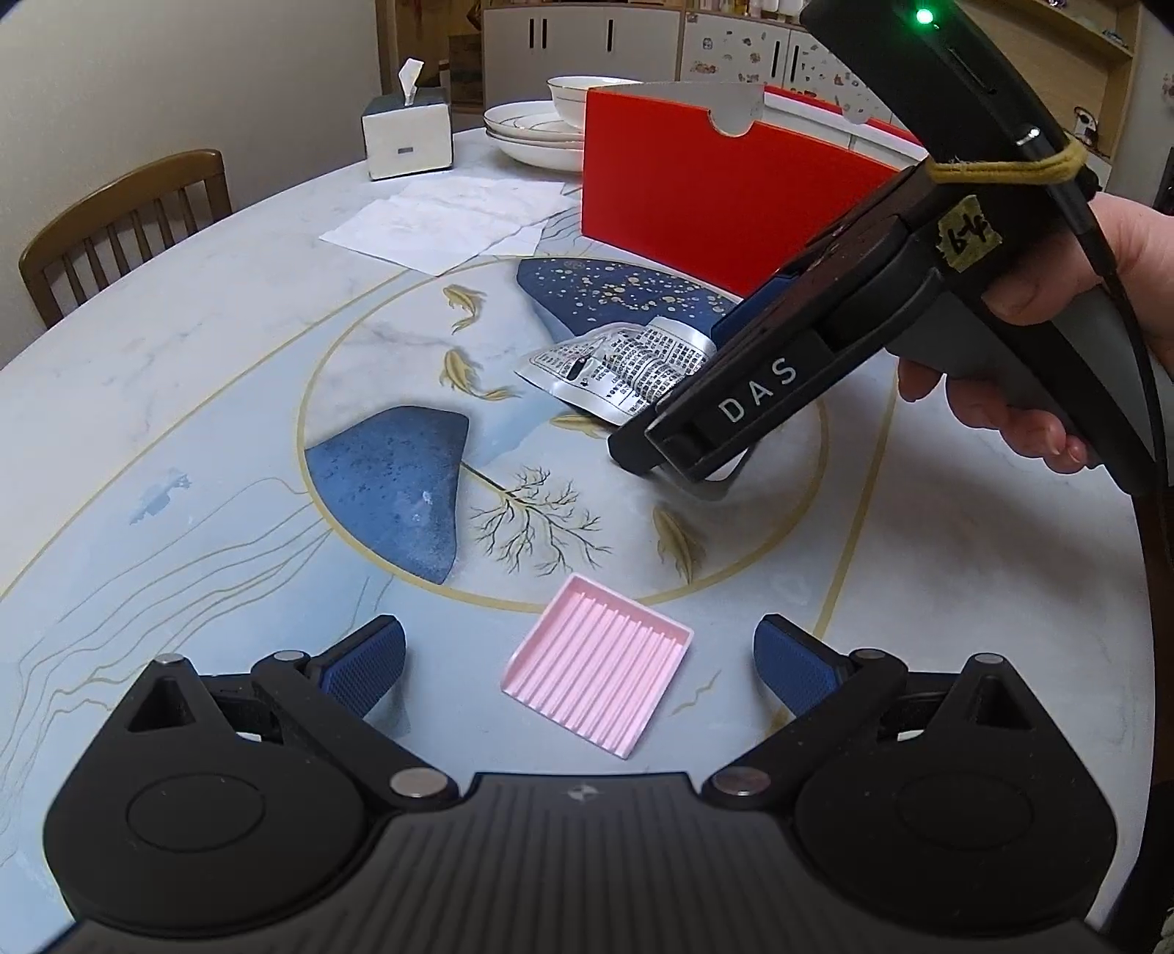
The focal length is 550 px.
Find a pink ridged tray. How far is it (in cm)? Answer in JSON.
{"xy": [596, 664], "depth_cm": 15.4}
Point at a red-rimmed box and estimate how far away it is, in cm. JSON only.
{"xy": [711, 180], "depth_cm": 27.2}
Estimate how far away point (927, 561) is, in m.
0.19
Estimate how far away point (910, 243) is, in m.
0.10
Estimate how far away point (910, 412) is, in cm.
24.7
